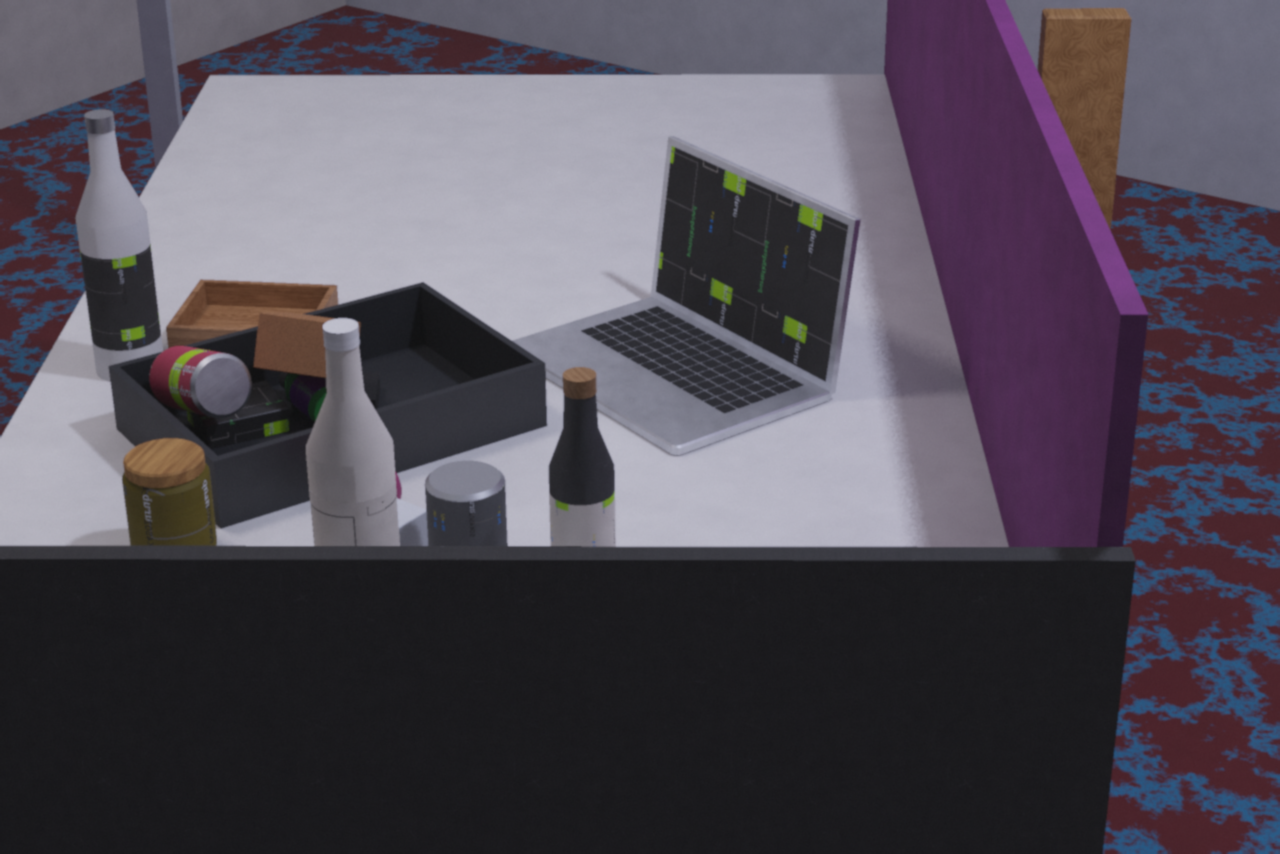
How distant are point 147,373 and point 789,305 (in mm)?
697

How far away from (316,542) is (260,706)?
0.266 m

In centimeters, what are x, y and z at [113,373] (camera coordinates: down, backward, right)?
(-5.6, -232.6, -55.3)

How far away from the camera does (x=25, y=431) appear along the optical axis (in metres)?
2.365

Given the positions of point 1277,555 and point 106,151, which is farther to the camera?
point 1277,555

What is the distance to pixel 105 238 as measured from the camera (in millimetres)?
2386

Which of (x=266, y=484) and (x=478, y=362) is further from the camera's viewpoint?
(x=478, y=362)

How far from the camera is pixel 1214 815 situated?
9.772ft

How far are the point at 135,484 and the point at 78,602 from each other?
411mm

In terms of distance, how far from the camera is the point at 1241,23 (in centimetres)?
477.6

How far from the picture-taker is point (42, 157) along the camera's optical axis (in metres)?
5.235

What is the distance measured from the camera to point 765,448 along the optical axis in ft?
7.612

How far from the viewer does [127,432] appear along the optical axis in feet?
7.678

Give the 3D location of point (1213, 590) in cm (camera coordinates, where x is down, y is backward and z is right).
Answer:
(25.7, -348.6, 90.2)

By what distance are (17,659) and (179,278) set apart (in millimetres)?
1088

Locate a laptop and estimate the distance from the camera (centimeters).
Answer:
(720, 310), 253.7 centimeters

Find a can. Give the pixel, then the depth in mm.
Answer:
(200, 381), 2228 mm

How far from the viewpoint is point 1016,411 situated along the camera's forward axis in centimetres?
209.0

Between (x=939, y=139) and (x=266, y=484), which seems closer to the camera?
(x=266, y=484)
